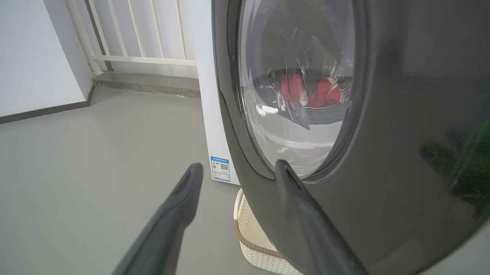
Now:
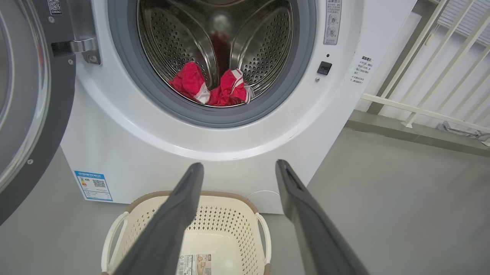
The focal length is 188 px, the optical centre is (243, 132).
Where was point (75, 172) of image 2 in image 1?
[211, 157]
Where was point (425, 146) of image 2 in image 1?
out of view
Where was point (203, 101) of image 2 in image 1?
[303, 104]
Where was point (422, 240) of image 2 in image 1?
out of view
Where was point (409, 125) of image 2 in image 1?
out of view
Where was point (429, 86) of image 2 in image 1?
out of view
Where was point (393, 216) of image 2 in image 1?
out of view
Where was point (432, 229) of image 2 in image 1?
out of view
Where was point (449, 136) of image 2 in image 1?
out of view
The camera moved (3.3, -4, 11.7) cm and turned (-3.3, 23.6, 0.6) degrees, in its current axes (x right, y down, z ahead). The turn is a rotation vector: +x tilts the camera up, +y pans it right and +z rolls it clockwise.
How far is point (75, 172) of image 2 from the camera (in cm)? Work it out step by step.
In image 1: (211, 157)
Lens distortion: too large to triangulate
Estimated depth ≈ 41.5 cm
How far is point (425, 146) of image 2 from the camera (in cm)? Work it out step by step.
In image 1: out of view, so can't triangulate
Estimated depth ≈ 124.4 cm
